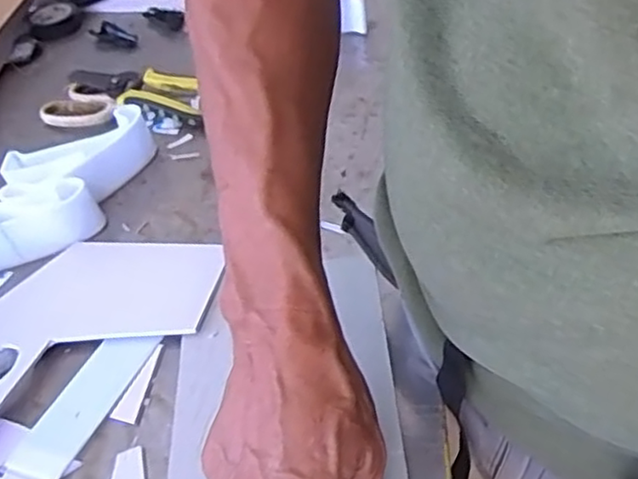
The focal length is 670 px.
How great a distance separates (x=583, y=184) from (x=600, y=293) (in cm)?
3.8

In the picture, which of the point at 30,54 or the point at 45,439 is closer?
the point at 45,439

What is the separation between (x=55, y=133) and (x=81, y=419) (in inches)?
14.29

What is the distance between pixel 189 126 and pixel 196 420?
1.074 ft

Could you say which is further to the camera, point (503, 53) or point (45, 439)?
point (45, 439)

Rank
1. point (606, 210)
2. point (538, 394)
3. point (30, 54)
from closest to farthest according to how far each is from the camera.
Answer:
point (606, 210) < point (538, 394) < point (30, 54)

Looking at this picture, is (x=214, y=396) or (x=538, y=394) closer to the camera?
(x=538, y=394)

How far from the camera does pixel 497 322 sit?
262 mm

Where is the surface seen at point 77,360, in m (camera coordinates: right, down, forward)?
(-0.165, 0.084, 0.473)

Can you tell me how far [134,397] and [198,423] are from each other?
0.167 ft

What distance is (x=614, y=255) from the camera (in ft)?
0.689

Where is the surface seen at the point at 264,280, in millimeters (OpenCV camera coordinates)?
(-25, 20, 315)

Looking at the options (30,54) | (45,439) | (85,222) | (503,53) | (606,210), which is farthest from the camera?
(30,54)

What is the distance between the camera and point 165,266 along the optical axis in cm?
51.7

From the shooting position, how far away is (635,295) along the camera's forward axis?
20.9cm

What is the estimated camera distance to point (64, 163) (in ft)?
1.893

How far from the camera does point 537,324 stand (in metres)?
0.239

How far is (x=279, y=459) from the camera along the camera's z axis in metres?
0.289

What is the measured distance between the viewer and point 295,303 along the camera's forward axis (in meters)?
0.311

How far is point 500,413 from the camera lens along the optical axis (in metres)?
0.354

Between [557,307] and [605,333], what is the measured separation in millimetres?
19

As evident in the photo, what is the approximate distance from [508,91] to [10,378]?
1.226ft

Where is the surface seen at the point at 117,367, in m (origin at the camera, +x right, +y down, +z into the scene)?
(-0.133, 0.086, 0.456)
